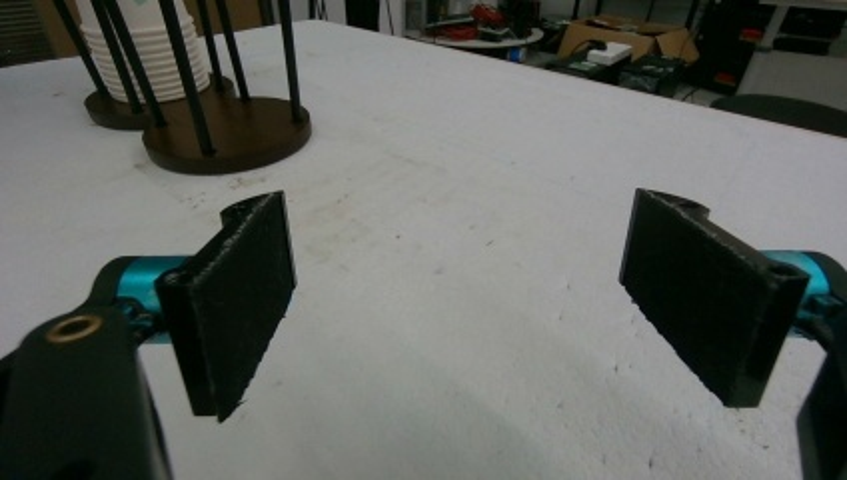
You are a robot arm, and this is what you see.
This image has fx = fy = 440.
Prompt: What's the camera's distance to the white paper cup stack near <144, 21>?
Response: 29.7 cm

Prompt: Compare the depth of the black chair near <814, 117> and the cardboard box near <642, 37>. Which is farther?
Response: The cardboard box

